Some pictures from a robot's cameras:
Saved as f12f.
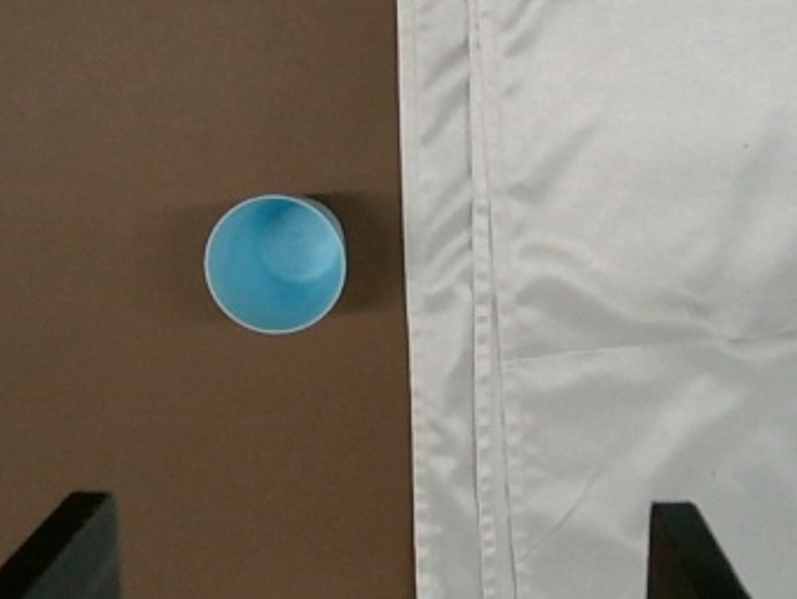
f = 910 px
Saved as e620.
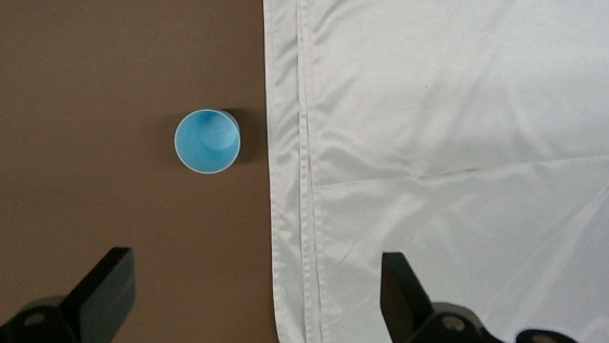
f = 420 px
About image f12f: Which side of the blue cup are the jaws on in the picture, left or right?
right
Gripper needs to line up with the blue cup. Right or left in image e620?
left
